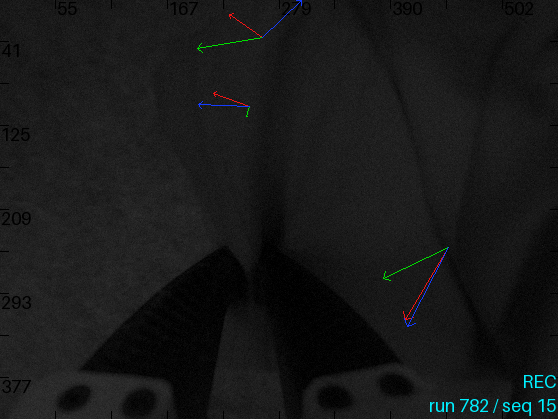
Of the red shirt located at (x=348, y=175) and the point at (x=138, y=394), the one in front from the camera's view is the point at (x=138, y=394).
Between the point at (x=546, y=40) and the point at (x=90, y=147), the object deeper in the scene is the point at (x=90, y=147).
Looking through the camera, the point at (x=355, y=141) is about 94 millimetres away.
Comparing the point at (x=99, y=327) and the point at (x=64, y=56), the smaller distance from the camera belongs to the point at (x=64, y=56).
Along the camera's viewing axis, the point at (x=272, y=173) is 99 millimetres out.
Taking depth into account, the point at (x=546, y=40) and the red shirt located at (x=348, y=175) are 48 millimetres apart.
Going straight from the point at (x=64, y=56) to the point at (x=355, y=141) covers 70 millimetres.
